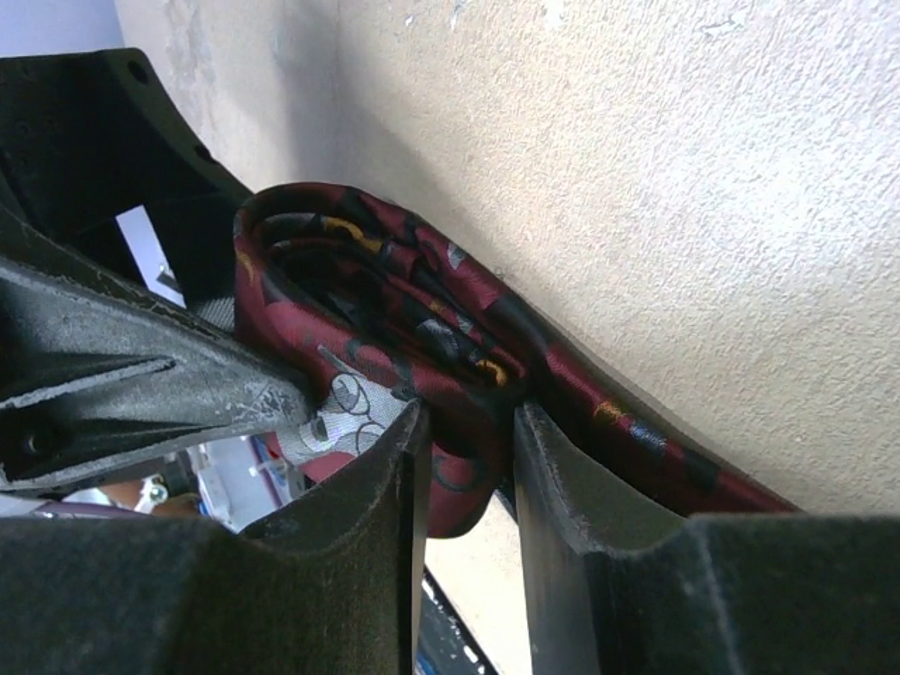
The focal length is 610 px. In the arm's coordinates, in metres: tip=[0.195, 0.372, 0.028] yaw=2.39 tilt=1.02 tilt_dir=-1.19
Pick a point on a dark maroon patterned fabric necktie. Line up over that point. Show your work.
Dark maroon patterned fabric necktie: at (366, 298)
Where the gripper would land: (529, 387)
Error right in the image ≈ -0.042 m
Error up in the image ≈ 0.016 m
Image right, in the arm's axes = (cos(yaw), sin(yaw)) = (cos(2.39), sin(2.39)) = (-0.731, 0.683)
Image up, in the arm's axes = (-sin(yaw), cos(yaw)) = (-0.683, -0.731)
Move = error right * image right + error up * image up = -0.042 * (-0.731, 0.683) + 0.016 * (-0.683, -0.731) = (0.020, -0.040) m
Target = tip + move = (0.195, 0.372) + (0.020, -0.040) = (0.215, 0.332) m
Length of the move = sqrt(0.020^2 + (-0.040)^2) = 0.045 m
Lined up before the move (within 0.02 m)? 0.045 >= 0.02, so no
